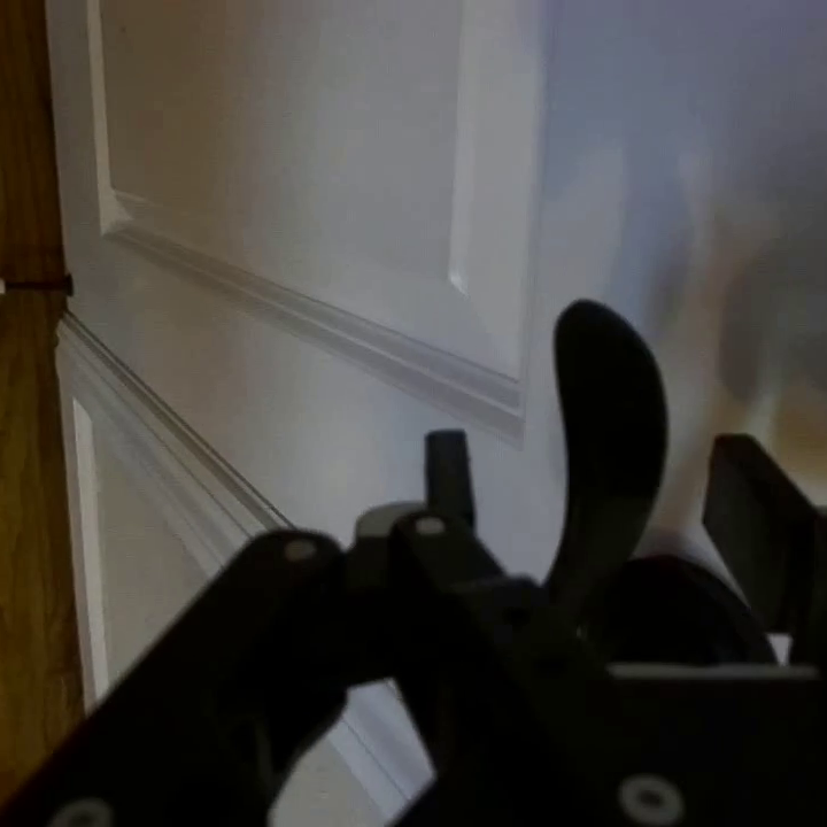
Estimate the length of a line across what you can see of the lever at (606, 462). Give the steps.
Real span ≈ 2.1 cm
Edge pixels: (567, 461), (665, 465)
Apparent span = √((665 - 567)² + (465 - 461)²) = 98 px
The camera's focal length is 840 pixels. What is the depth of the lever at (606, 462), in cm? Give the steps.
Distance = focal length · real span / apparent span = 840 · 2.1 / 98 = 18.0 cm
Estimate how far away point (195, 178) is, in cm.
57.5
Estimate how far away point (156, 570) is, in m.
0.812
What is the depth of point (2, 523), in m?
1.121
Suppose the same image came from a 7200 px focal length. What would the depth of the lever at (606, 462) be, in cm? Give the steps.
Distance = focal length · real span / apparent span = 7200 · 2.1 / 98 = 154.3 cm
